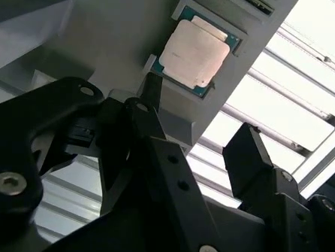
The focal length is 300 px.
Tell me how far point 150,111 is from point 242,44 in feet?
0.433

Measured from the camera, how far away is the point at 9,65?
24.9 centimetres

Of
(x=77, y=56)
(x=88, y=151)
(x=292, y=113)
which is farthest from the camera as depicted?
(x=292, y=113)

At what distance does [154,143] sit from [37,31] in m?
0.138

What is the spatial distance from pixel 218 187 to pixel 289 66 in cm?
14.0

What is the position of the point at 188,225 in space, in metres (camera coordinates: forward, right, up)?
(0.067, 0.005, -0.022)

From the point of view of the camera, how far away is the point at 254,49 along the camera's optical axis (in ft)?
0.753

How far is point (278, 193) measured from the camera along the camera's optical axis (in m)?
0.104

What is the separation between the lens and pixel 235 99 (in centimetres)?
25.7

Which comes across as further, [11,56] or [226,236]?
[11,56]

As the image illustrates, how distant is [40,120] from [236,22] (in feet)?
0.584

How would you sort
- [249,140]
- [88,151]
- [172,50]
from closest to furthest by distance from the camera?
[88,151], [249,140], [172,50]

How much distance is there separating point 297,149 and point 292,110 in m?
0.045

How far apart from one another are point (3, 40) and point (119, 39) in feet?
0.330

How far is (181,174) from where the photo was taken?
0.269 ft

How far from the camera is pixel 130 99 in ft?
0.379

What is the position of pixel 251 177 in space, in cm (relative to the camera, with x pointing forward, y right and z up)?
(12.5, 3.6, -2.2)

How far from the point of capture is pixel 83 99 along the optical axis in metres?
0.103

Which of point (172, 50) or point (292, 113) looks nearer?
point (172, 50)

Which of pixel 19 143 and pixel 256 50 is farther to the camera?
pixel 256 50

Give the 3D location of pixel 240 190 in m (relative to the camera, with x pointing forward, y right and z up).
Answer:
(0.129, 0.032, -0.028)

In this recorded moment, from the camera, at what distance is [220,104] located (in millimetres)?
254

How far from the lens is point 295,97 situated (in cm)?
25.6
